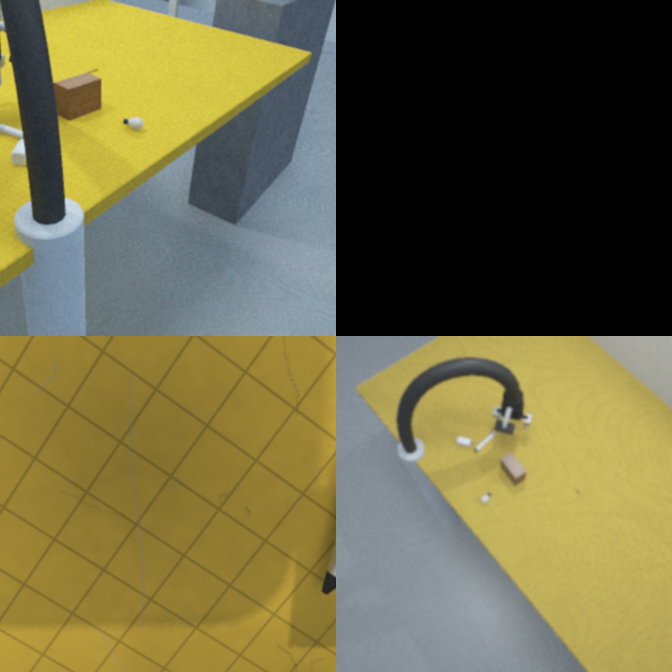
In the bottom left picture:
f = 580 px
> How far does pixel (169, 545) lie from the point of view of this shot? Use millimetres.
124 millimetres.
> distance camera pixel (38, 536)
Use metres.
0.121 metres.
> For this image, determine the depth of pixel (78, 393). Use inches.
4.5 inches.
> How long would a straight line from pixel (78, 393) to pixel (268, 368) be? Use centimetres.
3.7 centimetres.
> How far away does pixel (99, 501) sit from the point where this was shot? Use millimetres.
120 millimetres.
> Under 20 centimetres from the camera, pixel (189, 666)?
Yep.
